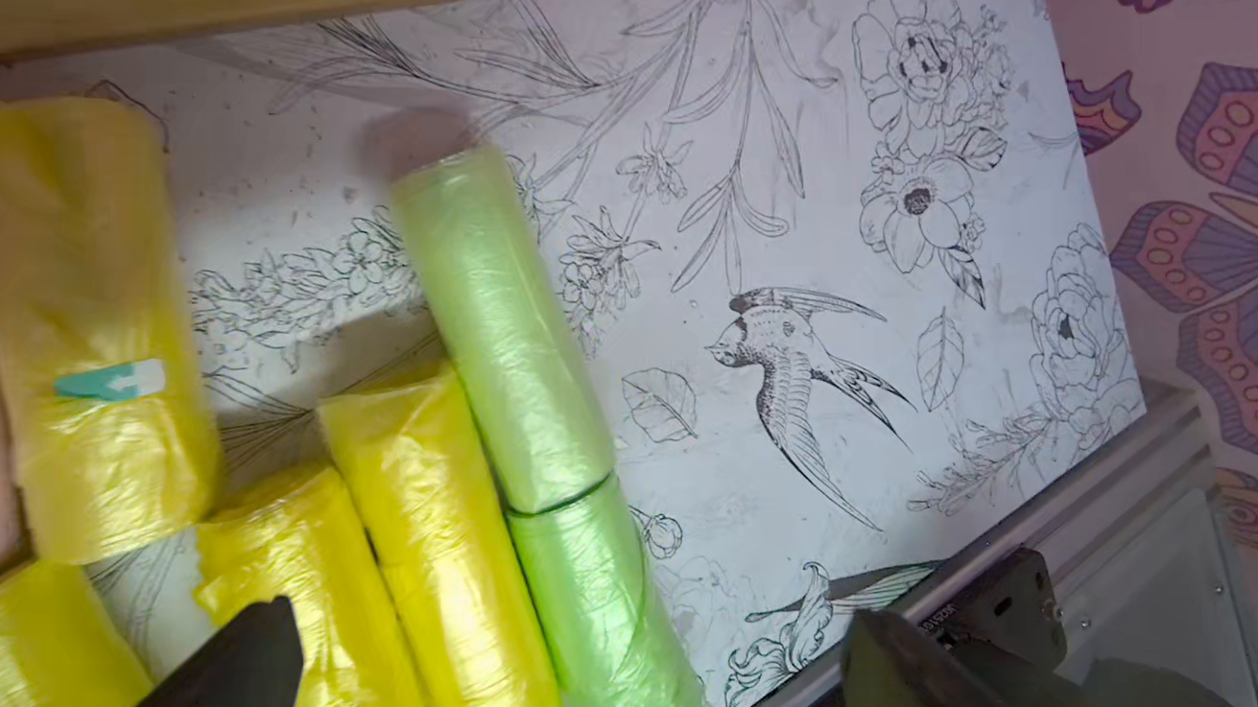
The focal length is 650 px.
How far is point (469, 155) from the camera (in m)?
0.25
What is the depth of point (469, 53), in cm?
29.5
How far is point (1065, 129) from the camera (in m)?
0.45
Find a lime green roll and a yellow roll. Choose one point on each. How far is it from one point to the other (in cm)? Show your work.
Lime green roll: pixel (468, 239), depth ≈ 24.6 cm
Yellow roll: pixel (405, 435), depth ≈ 23.2 cm
Gap across the image ≈ 7.0 cm
Depth gap = 24.6 - 23.2 = 1.4 cm
Straight-line distance = sqrt(gap across the image^2 + depth gap^2) = sqrt(7.0^2 + 1.4^2) = 7.1 cm
